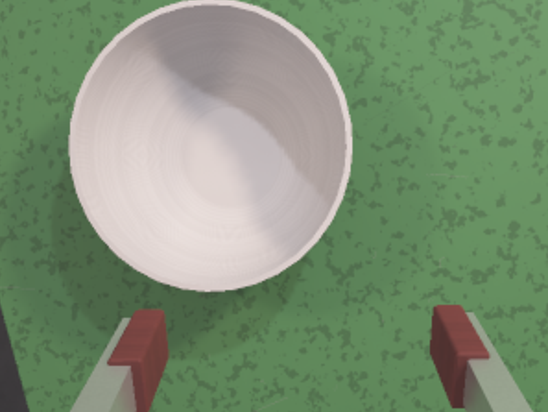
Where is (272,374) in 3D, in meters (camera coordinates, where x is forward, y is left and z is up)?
(0.360, 0.001, -0.101)

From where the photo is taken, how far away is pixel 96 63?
325 mm

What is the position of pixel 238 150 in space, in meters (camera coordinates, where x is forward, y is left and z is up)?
(0.363, 0.020, 0.032)

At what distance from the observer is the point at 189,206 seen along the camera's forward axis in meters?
0.37

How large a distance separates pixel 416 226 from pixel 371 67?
3.73 inches

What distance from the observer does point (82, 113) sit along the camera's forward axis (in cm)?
32.9

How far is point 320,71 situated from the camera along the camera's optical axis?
316 millimetres

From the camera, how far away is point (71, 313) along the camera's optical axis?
38.2 centimetres

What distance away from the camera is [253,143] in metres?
0.36

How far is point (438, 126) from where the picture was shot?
34.8 cm

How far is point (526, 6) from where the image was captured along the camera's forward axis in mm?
342

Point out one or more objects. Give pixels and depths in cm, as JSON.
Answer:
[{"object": "bowl", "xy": [211, 145], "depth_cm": 36.6}]
